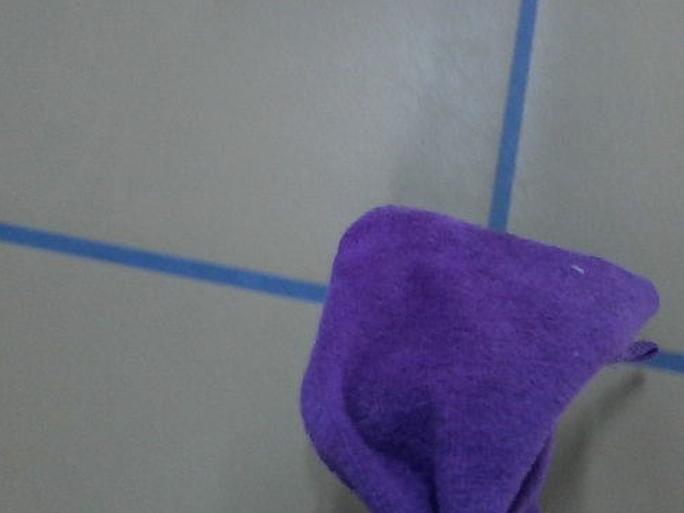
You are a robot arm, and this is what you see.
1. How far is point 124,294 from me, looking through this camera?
I'd estimate 333 millimeters.
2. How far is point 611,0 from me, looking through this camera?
I'd estimate 350 millimeters.
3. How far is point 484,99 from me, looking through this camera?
I'd estimate 342 millimeters.
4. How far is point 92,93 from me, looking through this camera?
I'd estimate 366 millimeters.
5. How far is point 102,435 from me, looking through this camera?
I'd estimate 316 millimeters.
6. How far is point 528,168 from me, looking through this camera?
I'd estimate 329 millimeters.
